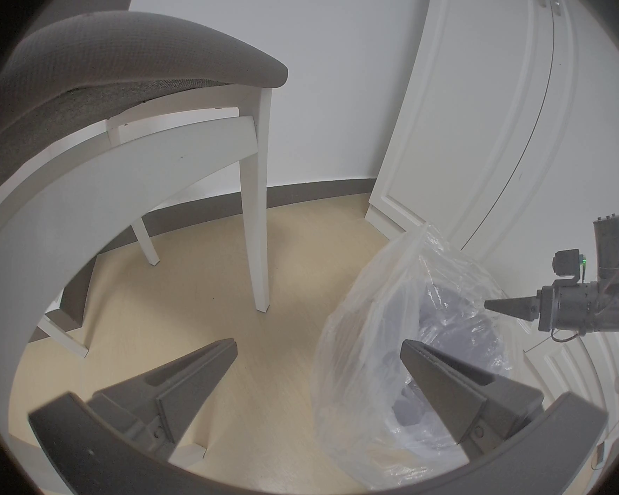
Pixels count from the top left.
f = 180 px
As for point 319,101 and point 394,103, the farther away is point 394,103.
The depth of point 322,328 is 407 mm.
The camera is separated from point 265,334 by 376 mm.
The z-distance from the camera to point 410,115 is 468 mm.
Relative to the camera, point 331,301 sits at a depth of 467 mm.
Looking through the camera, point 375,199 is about 709 mm away.
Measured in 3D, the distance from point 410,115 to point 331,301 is 638 mm.
